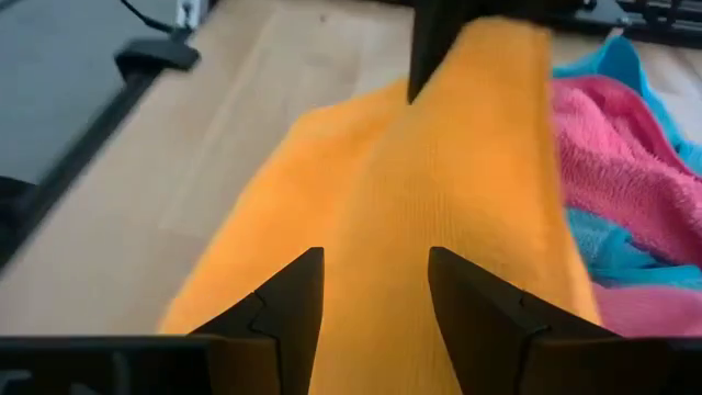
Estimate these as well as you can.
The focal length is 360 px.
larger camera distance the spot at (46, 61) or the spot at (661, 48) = the spot at (46, 61)
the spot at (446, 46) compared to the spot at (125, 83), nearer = the spot at (446, 46)
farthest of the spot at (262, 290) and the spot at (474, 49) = the spot at (474, 49)
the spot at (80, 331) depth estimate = 0.156 metres
